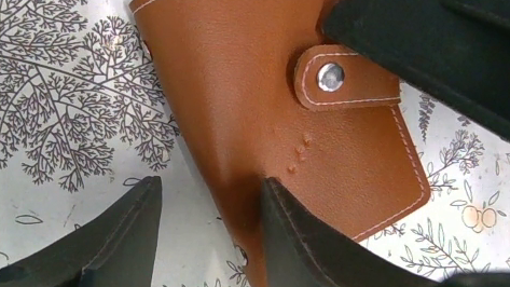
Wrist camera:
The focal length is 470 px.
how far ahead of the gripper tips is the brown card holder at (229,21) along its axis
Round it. roughly 4 cm
